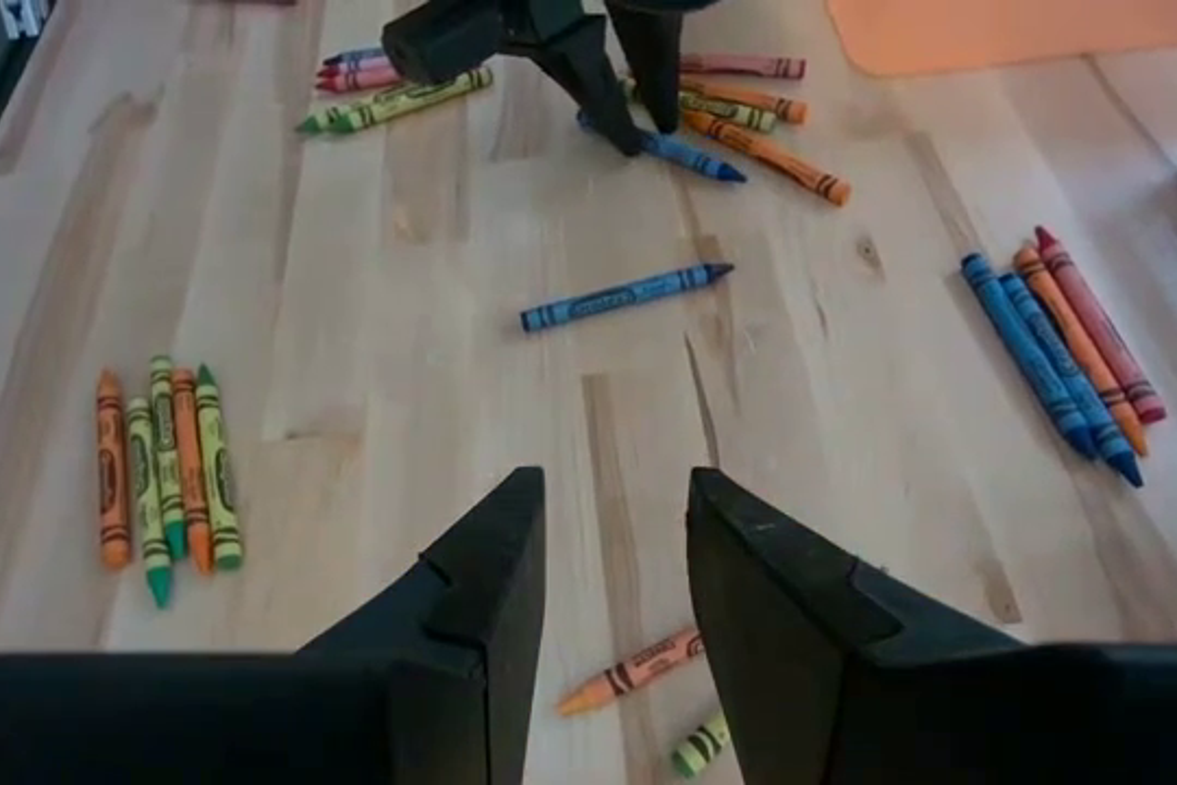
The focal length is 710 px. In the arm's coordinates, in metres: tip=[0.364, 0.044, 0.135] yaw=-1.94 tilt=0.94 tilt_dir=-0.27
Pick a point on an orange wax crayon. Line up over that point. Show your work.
Orange wax crayon: at (676, 650)
Where the gripper would land: (656, 679)
Gap right in the picture ≈ 0.008 m
Gap up in the picture ≈ 0.008 m
Picture right, in the arm's axes = (cos(yaw), sin(yaw)) = (cos(-1.94), sin(-1.94)) = (-0.361, -0.933)
Picture up, in the arm's axes = (-sin(yaw), cos(yaw)) = (0.933, -0.361)
Move = gap right × picture right + gap up × picture up = 0.008 × (-0.361, -0.933) + 0.008 × (0.933, -0.361) = (0.005, -0.010) m
Target = tip + move = (0.364, 0.044) + (0.005, -0.010) = (0.369, 0.034) m
Length of the move = √(0.005² + (-0.010)²) = 0.011 m
Lined up before moving (within 0.02 m)? 0.011 < 0.02, so yes
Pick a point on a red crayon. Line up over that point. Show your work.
Red crayon: at (1106, 339)
Where the gripper would land: (656, 679)
Gap right in the picture ≈ 0.174 m
Gap up in the picture ≈ 0.115 m
Picture right, in the arm's axes = (cos(yaw), sin(yaw)) = (cos(-1.94), sin(-1.94)) = (-0.361, -0.933)
Picture up, in the arm's axes = (-sin(yaw), cos(yaw)) = (0.933, -0.361)
Move = gap right × picture right + gap up × picture up = 0.174 × (-0.361, -0.933) + 0.115 × (0.933, -0.361) = (0.044, -0.204) m
Target = tip + move = (0.364, 0.044) + (0.044, -0.204) = (0.408, -0.160) m
Length of the move = √(0.044² + (-0.204)²) = 0.209 m
Lined up before moving (within 0.02 m)? 0.209 ≥ 0.02, so no
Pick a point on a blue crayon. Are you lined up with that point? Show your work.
Blue crayon: at (1073, 426)
Where the gripper would land: (656, 679)
Gap right in the picture ≈ 0.151 m
Gap up in the picture ≈ 0.080 m
Picture right, in the arm's axes = (cos(yaw), sin(yaw)) = (cos(-1.94), sin(-1.94)) = (-0.361, -0.933)
Picture up, in the arm's axes = (-sin(yaw), cos(yaw)) = (0.933, -0.361)
Move = gap right × picture right + gap up × picture up = 0.151 × (-0.361, -0.933) + 0.080 × (0.933, -0.361) = (0.020, -0.170) m
Target = tip + move = (0.364, 0.044) + (0.020, -0.170) = (0.384, -0.126) m
Length of the move = √(0.020² + (-0.170)²) = 0.171 m
Lined up (within 0.02 m)? 0.171 ≥ 0.02, so no
